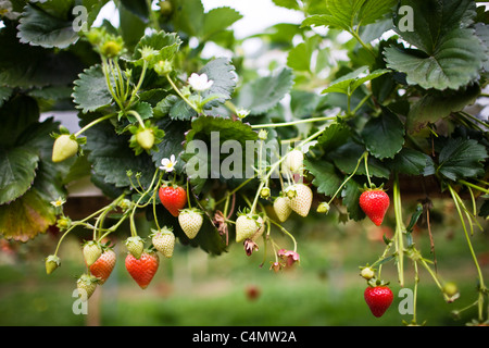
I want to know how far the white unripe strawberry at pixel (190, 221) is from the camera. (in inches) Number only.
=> 19.9
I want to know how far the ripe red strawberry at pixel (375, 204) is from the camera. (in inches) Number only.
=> 20.2
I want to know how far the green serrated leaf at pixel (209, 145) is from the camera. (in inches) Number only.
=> 20.8
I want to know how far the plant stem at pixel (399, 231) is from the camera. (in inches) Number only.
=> 20.6
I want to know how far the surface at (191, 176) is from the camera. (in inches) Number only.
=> 19.9
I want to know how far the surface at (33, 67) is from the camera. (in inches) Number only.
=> 24.6
